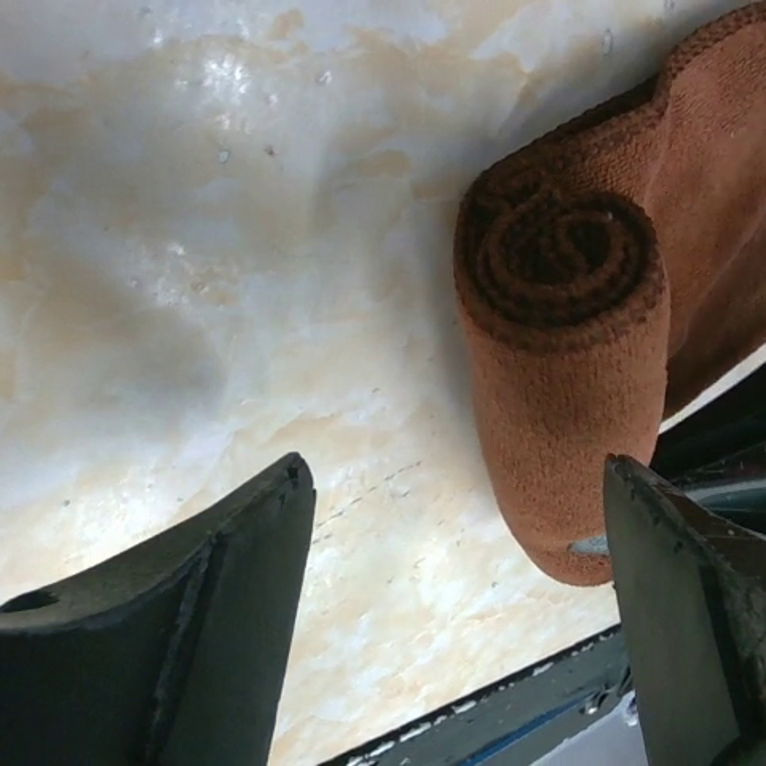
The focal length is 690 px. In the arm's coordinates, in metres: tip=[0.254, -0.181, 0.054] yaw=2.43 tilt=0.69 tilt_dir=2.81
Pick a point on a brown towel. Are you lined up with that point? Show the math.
Brown towel: pixel (626, 227)
Where the gripper would land, going straight down: (346, 372)
Offset right in the image ≈ 0.057 m
Offset up in the image ≈ 0.038 m
Image right, in the arm's axes = (cos(yaw), sin(yaw)) = (cos(2.43), sin(2.43)) = (-0.757, 0.653)
Image up, in the arm's axes = (-sin(yaw), cos(yaw)) = (-0.653, -0.757)
Move = offset right × image right + offset up × image up = 0.057 × (-0.757, 0.653) + 0.038 × (-0.653, -0.757) = (-0.068, 0.008) m
Target = tip + move = (0.254, -0.181) + (-0.068, 0.008) = (0.186, -0.173) m
Distance to move = √((-0.068)² + 0.008²) = 0.068 m
Lined up (within 0.02 m)? 0.068 ≥ 0.02, so no
